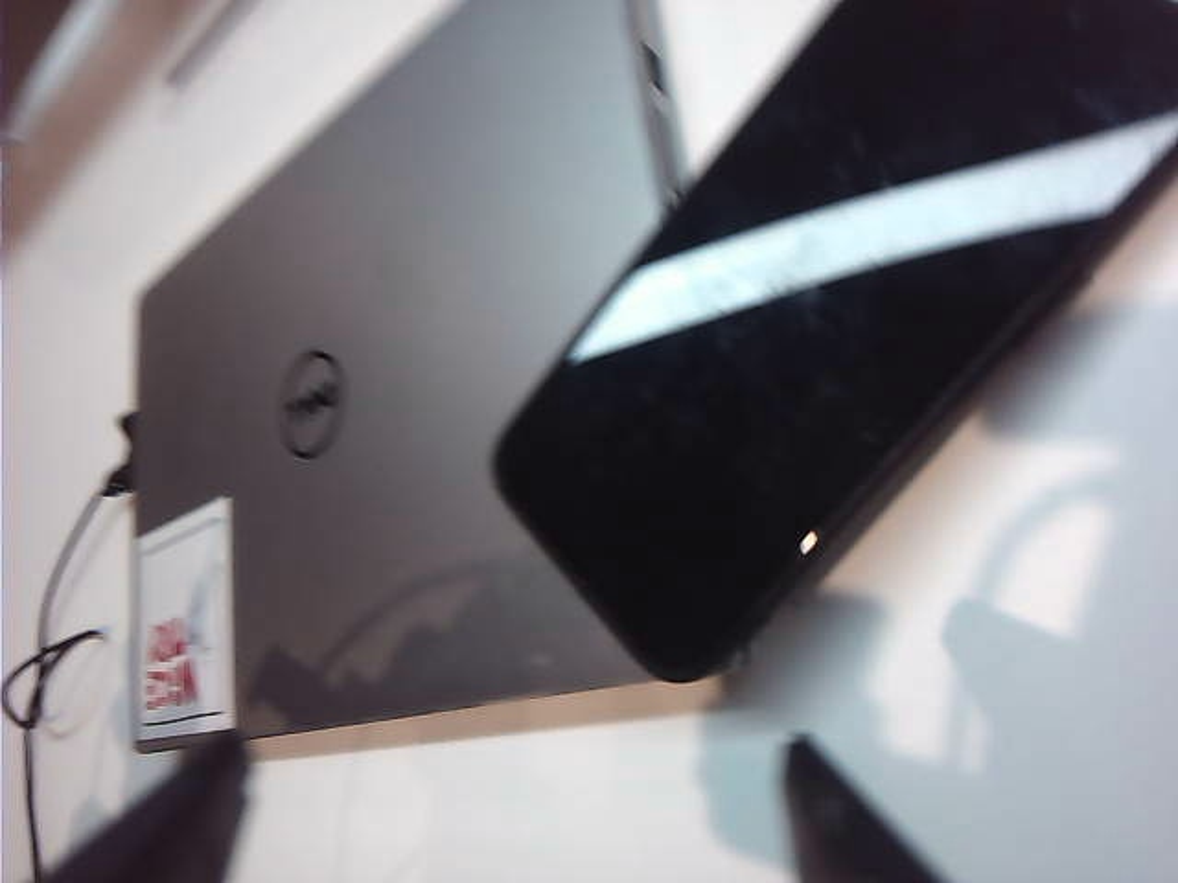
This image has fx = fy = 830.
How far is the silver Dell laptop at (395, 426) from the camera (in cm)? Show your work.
Real span ≈ 22.3 cm
Edge pixels: (388, 716), (404, 59)
Apparent span = √((404 - 388)² + (716 - 59)²) = 657 px
Depth = focal length × real span / apparent span = 830 × 22.3 / 657 = 28.2 cm
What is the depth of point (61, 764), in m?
0.486
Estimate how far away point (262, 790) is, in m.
0.335
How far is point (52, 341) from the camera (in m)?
0.591
